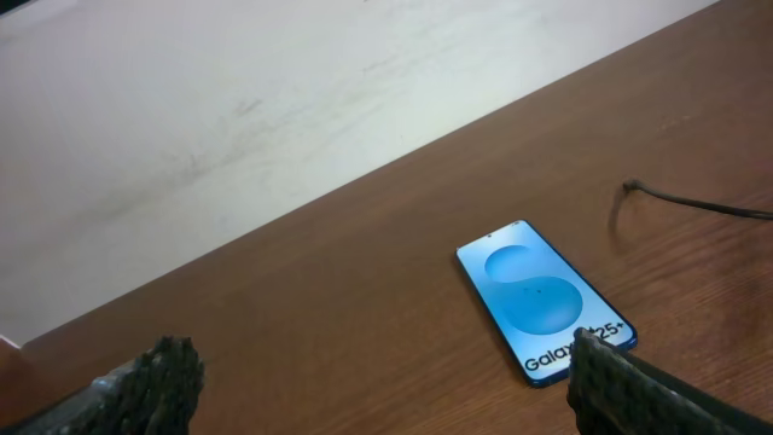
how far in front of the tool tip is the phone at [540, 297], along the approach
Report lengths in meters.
Around 0.170 m to go.
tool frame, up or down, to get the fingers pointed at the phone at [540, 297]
The gripper should go down.
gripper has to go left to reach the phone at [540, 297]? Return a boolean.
False
